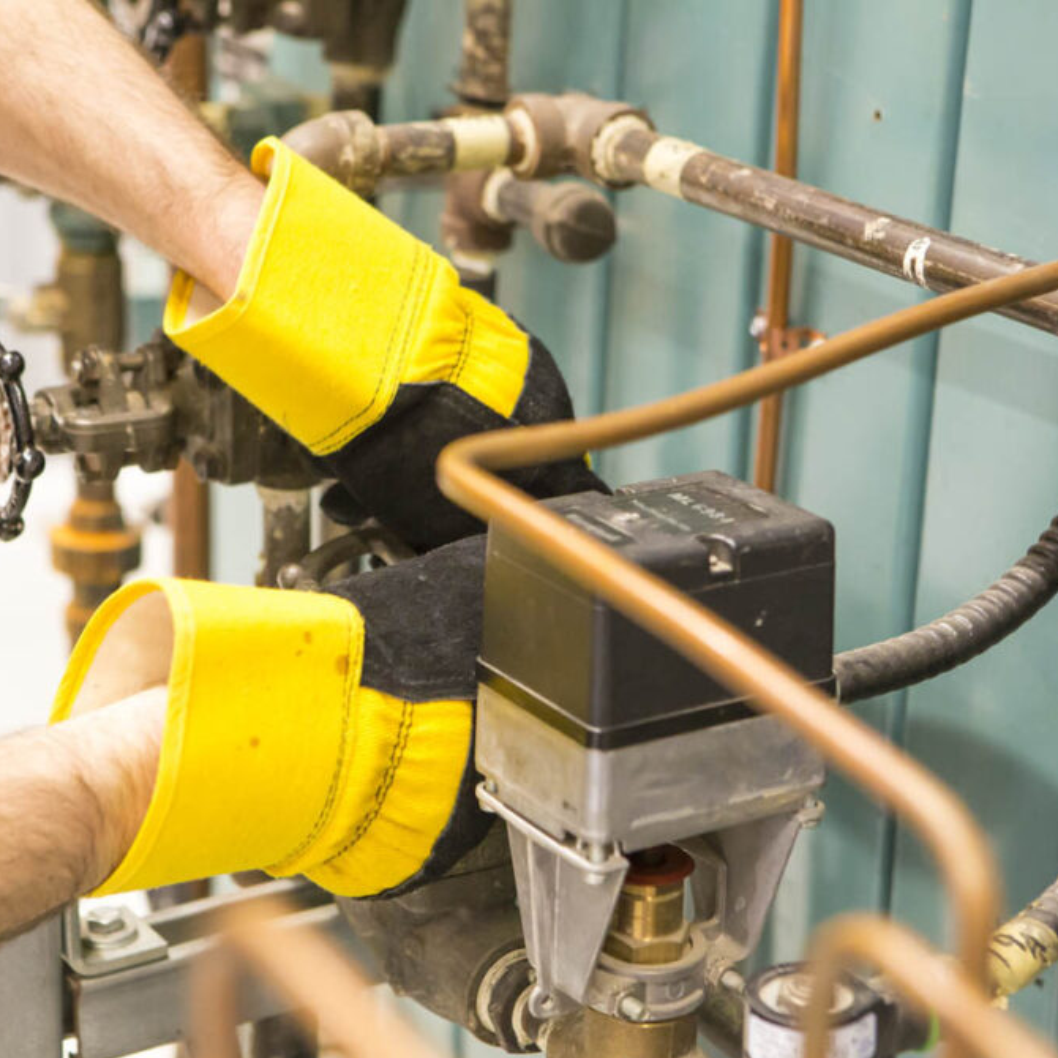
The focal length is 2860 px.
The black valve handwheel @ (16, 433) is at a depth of 4.2 feet.
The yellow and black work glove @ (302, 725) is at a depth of 3.4 feet.
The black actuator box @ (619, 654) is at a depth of 3.2 feet.
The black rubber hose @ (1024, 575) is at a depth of 3.9 feet.
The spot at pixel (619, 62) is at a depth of 4.8 feet.
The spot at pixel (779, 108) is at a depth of 4.4 feet.
